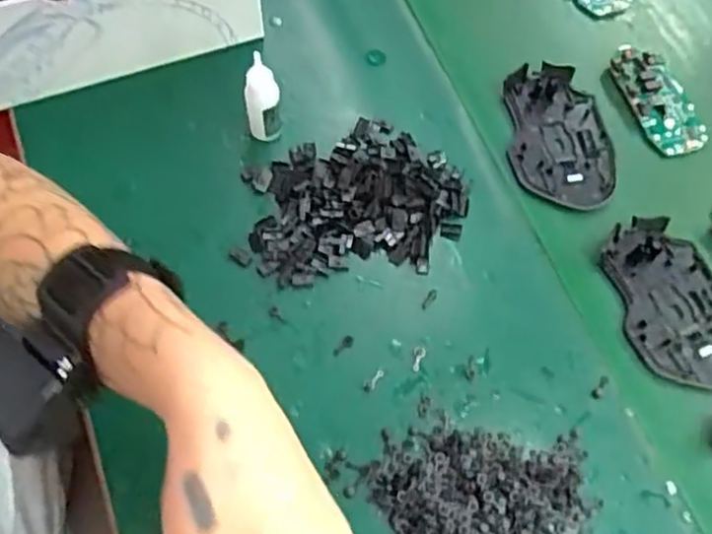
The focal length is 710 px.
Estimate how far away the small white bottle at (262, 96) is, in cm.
46.5
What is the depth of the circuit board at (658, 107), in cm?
53.0
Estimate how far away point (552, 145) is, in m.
0.505
